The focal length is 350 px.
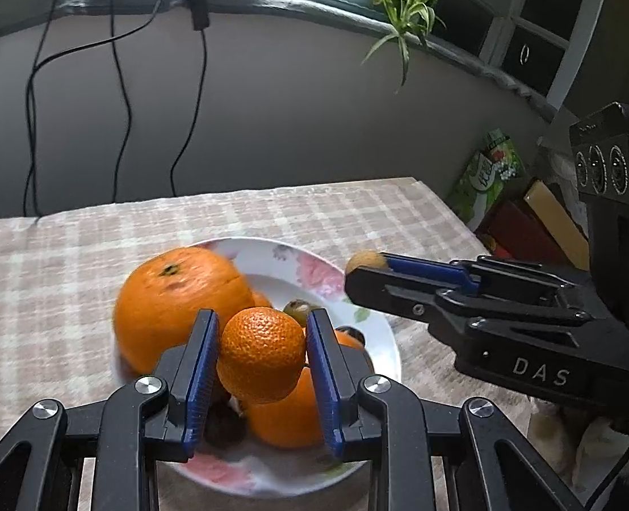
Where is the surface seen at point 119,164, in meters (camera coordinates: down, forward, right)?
(-0.115, 0.387, -0.248)

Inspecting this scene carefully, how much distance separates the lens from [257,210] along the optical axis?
13.41 inches

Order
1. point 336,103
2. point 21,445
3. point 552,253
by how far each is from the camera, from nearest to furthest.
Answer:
point 21,445
point 336,103
point 552,253

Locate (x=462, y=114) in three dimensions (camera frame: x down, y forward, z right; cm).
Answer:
(-29.2, 66.6, 33.0)

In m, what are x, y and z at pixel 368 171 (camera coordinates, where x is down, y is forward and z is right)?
(-0.157, 0.644, 0.105)

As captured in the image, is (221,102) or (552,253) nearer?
(221,102)

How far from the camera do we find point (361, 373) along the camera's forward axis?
9.2 centimetres

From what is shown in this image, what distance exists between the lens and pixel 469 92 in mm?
624

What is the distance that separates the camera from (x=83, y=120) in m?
0.320

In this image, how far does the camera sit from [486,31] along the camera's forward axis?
149.1 cm

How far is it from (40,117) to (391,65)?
50.6 centimetres

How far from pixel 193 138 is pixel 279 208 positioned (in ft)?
0.570

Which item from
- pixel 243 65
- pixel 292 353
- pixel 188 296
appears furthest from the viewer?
pixel 243 65

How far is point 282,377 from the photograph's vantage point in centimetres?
11.3

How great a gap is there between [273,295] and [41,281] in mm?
179

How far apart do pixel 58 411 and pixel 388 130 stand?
2.045 feet

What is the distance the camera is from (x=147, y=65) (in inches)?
12.59

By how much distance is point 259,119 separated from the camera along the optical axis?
1.479 ft

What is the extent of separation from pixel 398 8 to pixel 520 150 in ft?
2.566

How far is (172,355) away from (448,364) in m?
0.245

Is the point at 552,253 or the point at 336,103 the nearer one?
the point at 336,103

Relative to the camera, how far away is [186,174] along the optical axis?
453 mm

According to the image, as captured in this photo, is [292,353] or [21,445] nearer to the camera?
[21,445]
